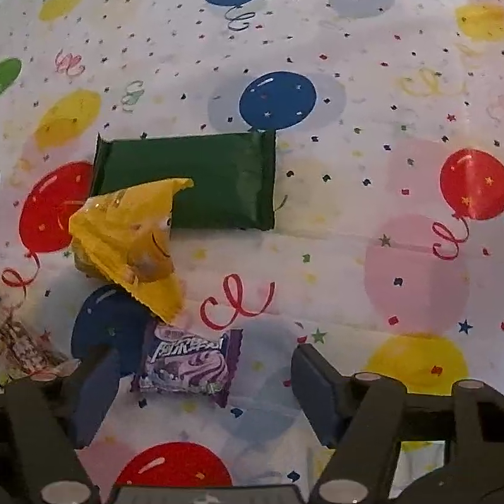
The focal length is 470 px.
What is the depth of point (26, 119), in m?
0.261
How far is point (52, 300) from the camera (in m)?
0.193
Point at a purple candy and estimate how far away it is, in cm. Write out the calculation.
Location: (187, 362)
Opposite edges: (142, 363), (237, 368)
Span in the image = √((237 - 142)² + (368 - 363)²) = 95 px
True span ≈ 3.4 cm
Distance from the camera = focal length × true span / span in the image = 470 × 3.4 / 95 = 16.8 cm
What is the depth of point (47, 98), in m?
0.269
